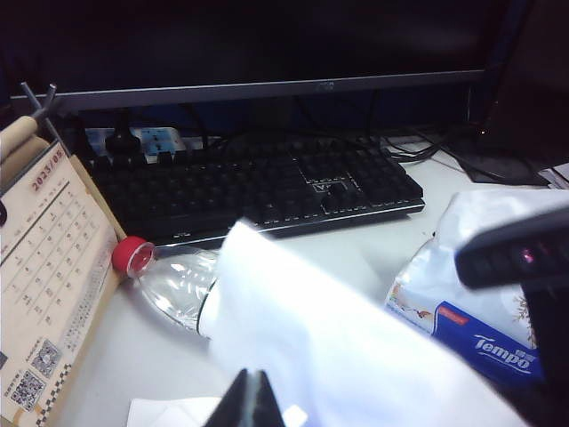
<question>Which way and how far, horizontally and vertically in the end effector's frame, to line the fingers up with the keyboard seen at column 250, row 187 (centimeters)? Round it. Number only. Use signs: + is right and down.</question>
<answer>[-4, 11]</answer>
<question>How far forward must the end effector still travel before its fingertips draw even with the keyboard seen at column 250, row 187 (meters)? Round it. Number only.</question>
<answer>0.35</answer>
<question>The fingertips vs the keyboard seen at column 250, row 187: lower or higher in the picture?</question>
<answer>lower</answer>
